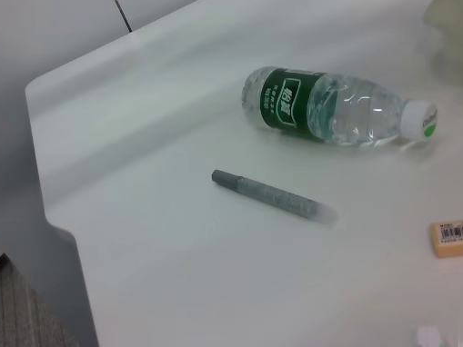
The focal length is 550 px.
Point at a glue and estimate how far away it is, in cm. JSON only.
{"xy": [274, 195], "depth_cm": 45.9}
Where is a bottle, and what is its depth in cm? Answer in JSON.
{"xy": [333, 106], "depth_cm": 46.6}
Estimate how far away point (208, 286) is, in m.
0.42
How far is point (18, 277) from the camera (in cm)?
183.3
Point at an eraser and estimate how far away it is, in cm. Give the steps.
Pixel: (459, 236)
Endpoints: (456, 221), (460, 256)
Size in pixels = √((460 − 456)² + (256 − 221)²) = 35 px
Physical size ≈ 2.4 cm
Distance = focal length × physical size / size in pixels = 550 × 2.4 / 35 = 37.7 cm
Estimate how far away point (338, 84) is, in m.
0.47
